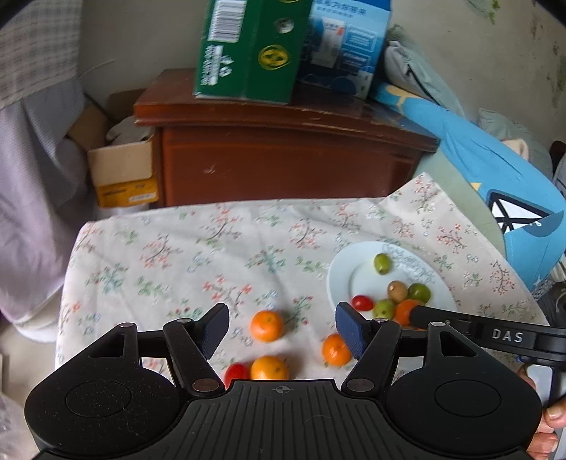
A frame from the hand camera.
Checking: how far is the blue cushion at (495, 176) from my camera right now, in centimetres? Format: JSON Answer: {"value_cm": 31.2}
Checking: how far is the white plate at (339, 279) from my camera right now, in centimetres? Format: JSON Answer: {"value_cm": 32.1}
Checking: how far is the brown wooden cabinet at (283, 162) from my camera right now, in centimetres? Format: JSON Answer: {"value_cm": 36.6}
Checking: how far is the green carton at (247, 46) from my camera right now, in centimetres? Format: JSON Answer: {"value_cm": 22.7}
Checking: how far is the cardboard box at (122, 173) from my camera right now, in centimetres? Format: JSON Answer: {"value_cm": 39.9}
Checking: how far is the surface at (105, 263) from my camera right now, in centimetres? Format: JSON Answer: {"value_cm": 27.3}
